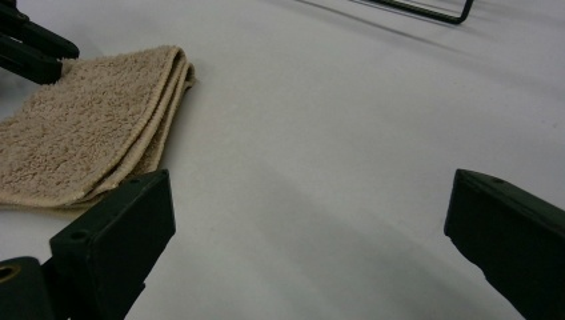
Input: Looking at this photo, what's the depth of the point at (56,167)? Round it.
Output: 17 cm.
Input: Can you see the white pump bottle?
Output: No.
Input: Tell me how far it is between the point at (113,86) and the point at (132,123). Round it.
Output: 5 cm.
